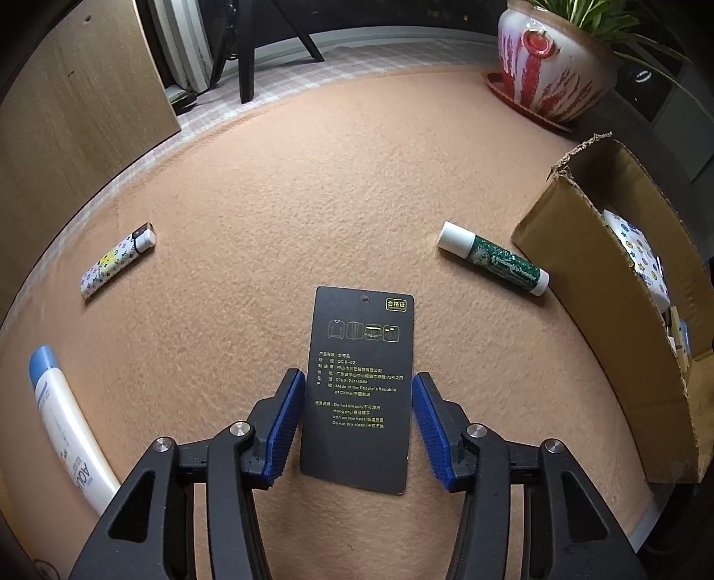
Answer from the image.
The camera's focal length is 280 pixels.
(1) How far off is the green lip balm stick seen at (493, 258) from whoever took this picture?
Solution: 13.6 centimeters
(2) What's the z-distance of the black garment tag seen at (359, 379) from the camera?
Solution: 12.4 centimeters
(3) Estimate depth: point (388, 359).
Solution: 12.8 centimeters
(4) How far does point (496, 300) lie from the point of view of this shot?
Solution: 14.1 centimeters
(5) Point (252, 84) is how far from the camera?
Solution: 21.4 centimeters
(6) How far from the camera would you say point (300, 464) is?
Solution: 11.0 centimeters
(7) What is the distance between point (252, 84) and the black garment tag seen at (359, 379), measured point to point?
Solution: 31.5 centimeters
(8) Need depth of point (327, 74) from the camera.
Solution: 24.9 centimeters
